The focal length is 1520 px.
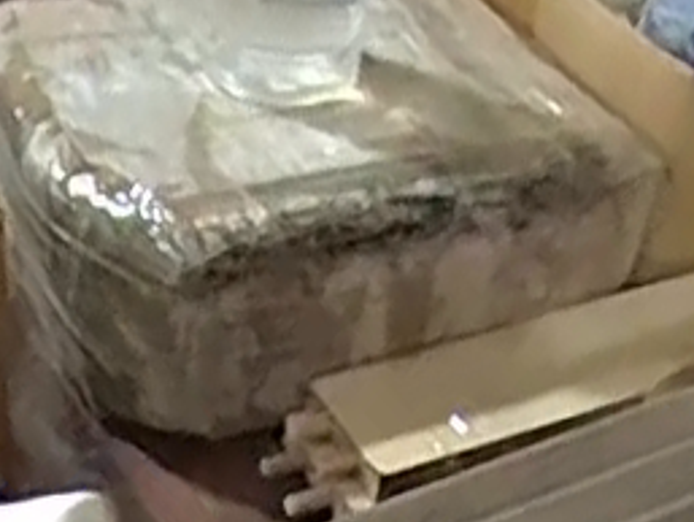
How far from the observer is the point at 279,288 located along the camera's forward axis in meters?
0.535

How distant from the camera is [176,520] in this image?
55.2cm

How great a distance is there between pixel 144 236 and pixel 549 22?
0.218 meters

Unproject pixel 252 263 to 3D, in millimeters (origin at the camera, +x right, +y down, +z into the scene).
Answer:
(-33, 1, 525)

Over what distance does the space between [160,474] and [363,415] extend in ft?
0.612

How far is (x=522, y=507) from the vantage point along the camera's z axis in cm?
45.1

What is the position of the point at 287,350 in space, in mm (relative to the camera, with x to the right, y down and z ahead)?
(-22, 32, 553)

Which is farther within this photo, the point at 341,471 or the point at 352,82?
the point at 352,82

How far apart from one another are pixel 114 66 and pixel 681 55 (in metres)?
0.226

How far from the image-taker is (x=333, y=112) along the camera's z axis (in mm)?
590

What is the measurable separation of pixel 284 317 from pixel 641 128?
17.3 centimetres

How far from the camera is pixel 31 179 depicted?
551 mm

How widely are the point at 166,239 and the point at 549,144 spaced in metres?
0.155

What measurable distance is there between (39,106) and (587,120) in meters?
0.211

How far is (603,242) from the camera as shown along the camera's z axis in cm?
61.5

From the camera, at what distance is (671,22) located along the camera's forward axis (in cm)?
61.4

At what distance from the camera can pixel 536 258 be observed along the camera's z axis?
1.964ft

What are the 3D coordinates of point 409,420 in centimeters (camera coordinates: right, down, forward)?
(2.9, 7.5, 72.0)

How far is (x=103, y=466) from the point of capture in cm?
57.2

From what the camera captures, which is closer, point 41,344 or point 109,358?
point 109,358

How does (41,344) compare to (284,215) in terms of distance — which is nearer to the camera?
(284,215)
